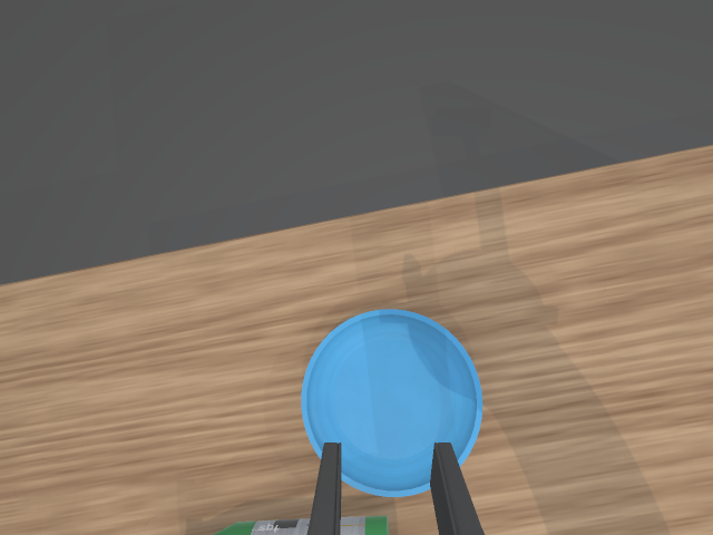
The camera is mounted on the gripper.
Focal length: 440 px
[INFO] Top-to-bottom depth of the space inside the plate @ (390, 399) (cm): 1.3 centimeters
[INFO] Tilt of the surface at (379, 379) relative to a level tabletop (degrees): 0°
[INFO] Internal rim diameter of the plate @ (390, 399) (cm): 13.0 centimeters
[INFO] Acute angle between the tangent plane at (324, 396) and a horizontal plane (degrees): 21°
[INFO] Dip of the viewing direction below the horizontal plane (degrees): 78°
